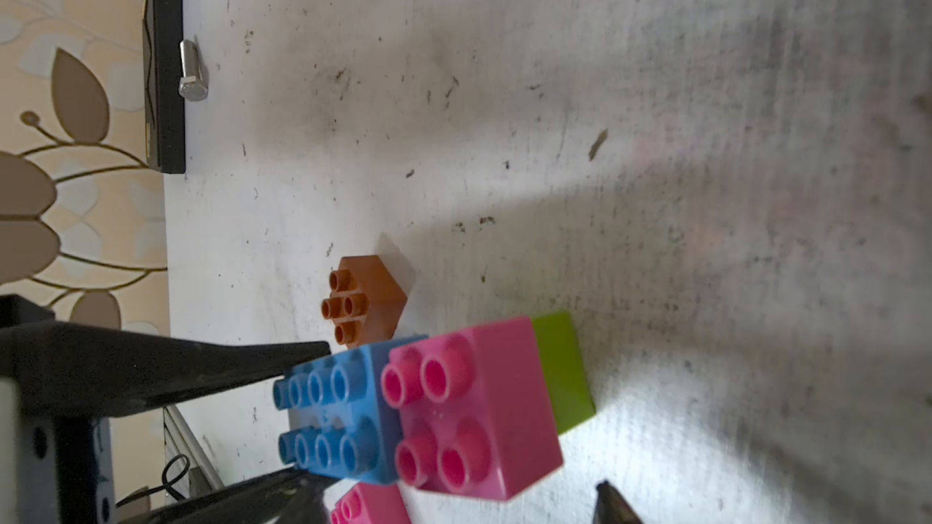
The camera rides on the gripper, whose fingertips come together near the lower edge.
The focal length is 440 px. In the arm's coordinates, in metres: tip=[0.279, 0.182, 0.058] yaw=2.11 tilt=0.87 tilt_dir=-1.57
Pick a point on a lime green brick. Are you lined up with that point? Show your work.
Lime green brick: pixel (563, 371)
Where the gripper would land, going straight down: (588, 438)
Offset right in the picture ≈ -0.003 m
Offset up in the picture ≈ 0.020 m
Picture right, in the arm's axes = (cos(yaw), sin(yaw)) = (cos(2.11), sin(2.11)) = (-0.513, 0.858)
Picture up, in the arm's axes = (-sin(yaw), cos(yaw)) = (-0.858, -0.513)
Move = offset right × picture right + offset up × picture up = -0.003 × (-0.513, 0.858) + 0.020 × (-0.858, -0.513) = (-0.016, -0.013) m
Target = tip + move = (0.279, 0.182) + (-0.016, -0.013) = (0.263, 0.169) m
Distance to move = √((-0.016)² + (-0.013)²) = 0.021 m
Lined up (within 0.02 m)? 0.021 ≥ 0.02, so no
